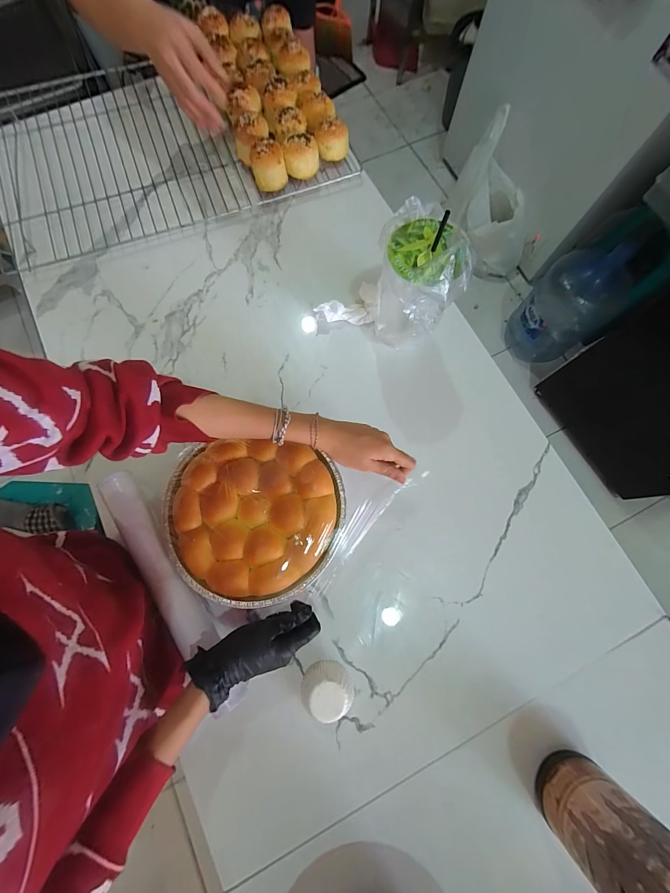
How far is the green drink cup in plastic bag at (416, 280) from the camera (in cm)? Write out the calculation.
Edges: (415, 196), (399, 346)
True size ≈ 19.2 cm
Size in the image = sqrt((415 - 399)^2 + (346 - 196)^2) = 151 px
Focal length ≈ 330 px
Distance = focal length * true size / size in the image = 330 * 19.2 / 151 = 42.0 cm
